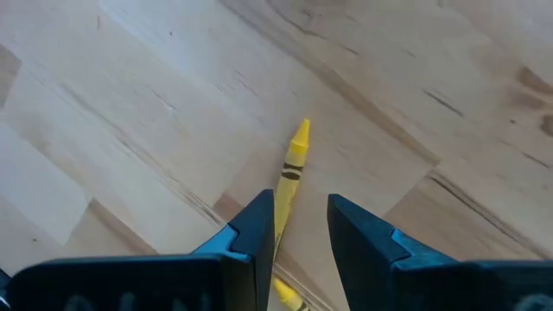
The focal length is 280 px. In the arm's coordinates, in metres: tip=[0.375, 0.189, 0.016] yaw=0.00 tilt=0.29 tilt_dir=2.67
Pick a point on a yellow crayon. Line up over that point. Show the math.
Yellow crayon: pixel (295, 160)
Going straight down, the gripper lands at: (316, 185)
Offset right in the picture: about -0.009 m
Offset up in the picture: about 0.012 m
Picture right, in the arm's axes = (cos(yaw), sin(yaw)) = (cos(0.00), sin(0.00)) = (1.000, 0.000)
Picture up, in the arm's axes = (-sin(yaw), cos(yaw)) = (0.000, 1.000)
Move = offset right * picture right + offset up * picture up = -0.009 * (1.000, 0.000) + 0.012 * (0.000, 1.000) = (-0.009, 0.012) m
New position = tip + move = (0.375, 0.189) + (-0.009, 0.012) = (0.366, 0.201) m
Distance to move = sqrt((-0.009)^2 + 0.012^2) = 0.015 m
Lined up before the move (within 0.02 m)? 0.015 < 0.02, so yes
